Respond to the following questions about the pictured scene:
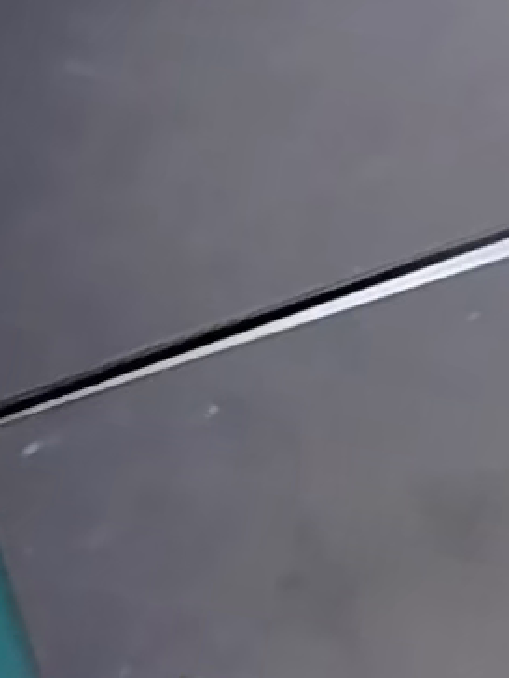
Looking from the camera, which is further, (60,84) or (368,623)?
(60,84)

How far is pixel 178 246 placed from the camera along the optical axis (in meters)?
0.471

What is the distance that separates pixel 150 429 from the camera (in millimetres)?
427

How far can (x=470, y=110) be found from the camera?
1.733ft

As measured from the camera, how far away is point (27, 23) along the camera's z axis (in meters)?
0.532

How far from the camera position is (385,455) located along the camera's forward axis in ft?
1.404

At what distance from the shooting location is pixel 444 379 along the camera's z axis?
0.448m

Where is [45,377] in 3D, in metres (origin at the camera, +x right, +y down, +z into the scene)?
(-0.080, 0.014, 0.430)

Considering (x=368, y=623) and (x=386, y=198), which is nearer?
(x=368, y=623)

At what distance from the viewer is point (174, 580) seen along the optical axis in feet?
1.286

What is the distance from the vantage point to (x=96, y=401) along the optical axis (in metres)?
0.432

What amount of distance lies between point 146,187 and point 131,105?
0.050 metres

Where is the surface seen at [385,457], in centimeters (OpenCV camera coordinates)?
(5.0, 4.4, 42.8)

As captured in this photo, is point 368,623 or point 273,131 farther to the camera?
point 273,131

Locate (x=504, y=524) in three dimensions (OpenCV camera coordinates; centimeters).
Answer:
(9.2, 6.7, 41.4)

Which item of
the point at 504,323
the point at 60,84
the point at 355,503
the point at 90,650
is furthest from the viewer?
the point at 60,84

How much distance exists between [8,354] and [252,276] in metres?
0.106

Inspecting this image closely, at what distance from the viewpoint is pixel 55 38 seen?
531mm

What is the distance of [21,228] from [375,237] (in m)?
0.152

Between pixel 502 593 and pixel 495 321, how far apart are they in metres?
0.116

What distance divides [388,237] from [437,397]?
7.9cm

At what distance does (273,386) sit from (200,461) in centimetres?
4.3

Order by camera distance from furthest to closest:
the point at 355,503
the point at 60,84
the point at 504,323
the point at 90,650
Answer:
the point at 60,84, the point at 504,323, the point at 355,503, the point at 90,650
